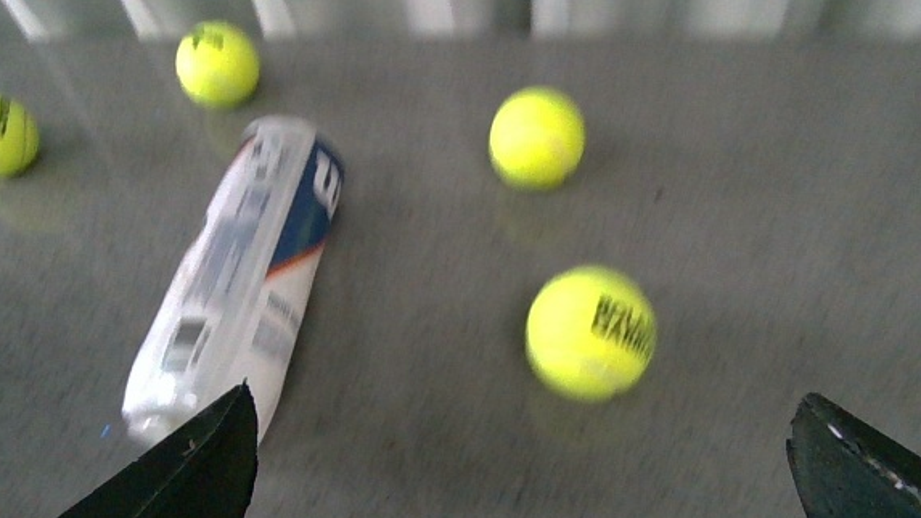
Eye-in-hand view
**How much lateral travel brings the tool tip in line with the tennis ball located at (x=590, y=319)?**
5.7 centimeters right.

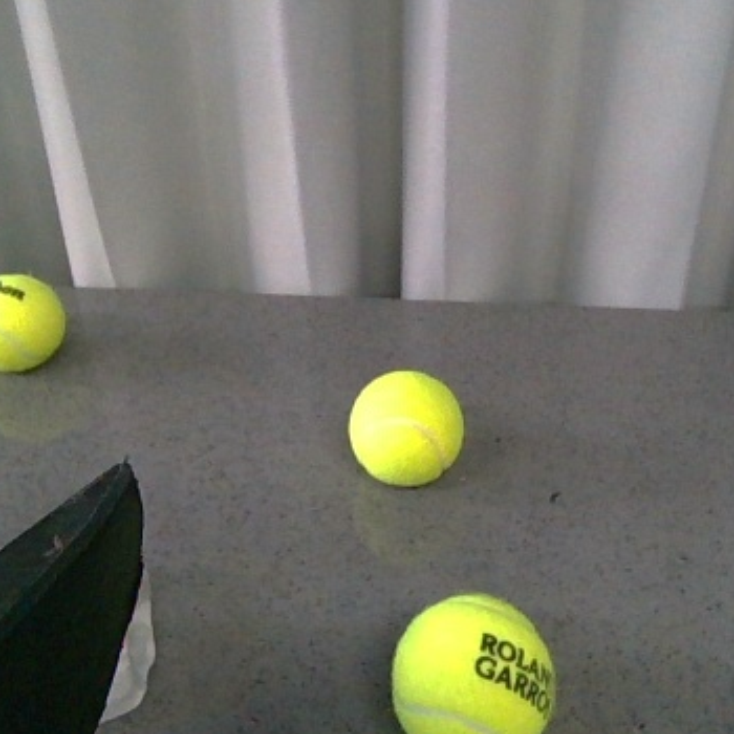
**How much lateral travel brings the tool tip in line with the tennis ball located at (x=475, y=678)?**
1.8 centimeters right.

